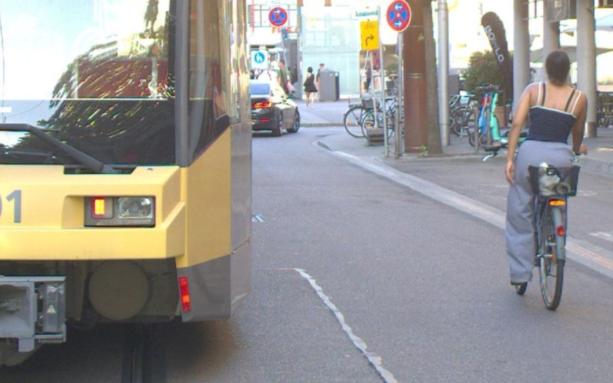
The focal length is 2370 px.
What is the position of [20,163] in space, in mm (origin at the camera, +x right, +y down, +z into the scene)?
(-1303, -124, 10795)

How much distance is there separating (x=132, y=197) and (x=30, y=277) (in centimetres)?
91

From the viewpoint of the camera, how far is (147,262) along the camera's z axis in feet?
35.1

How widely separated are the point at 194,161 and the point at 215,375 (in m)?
1.05

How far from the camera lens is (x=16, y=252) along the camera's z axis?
34.8 feet

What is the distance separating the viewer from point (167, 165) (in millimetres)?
10871

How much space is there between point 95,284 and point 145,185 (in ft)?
2.69

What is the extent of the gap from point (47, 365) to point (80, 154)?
0.98 metres

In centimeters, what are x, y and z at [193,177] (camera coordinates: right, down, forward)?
(-52, -6, 1091)

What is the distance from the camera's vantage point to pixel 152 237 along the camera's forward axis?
10.9 meters

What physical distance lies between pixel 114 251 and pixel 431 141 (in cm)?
3546

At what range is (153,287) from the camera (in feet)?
37.1

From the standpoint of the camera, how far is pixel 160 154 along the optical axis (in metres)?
11.0

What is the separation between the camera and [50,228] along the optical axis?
1063 cm

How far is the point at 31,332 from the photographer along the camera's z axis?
34.4ft

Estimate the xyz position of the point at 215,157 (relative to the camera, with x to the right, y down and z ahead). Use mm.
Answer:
(-419, -156, 10952)

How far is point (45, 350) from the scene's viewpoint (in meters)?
10.4
